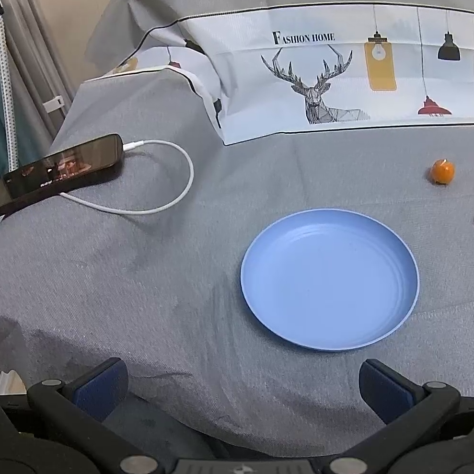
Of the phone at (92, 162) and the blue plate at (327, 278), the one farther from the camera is the blue plate.
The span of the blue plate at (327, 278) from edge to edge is 7.9 inches.
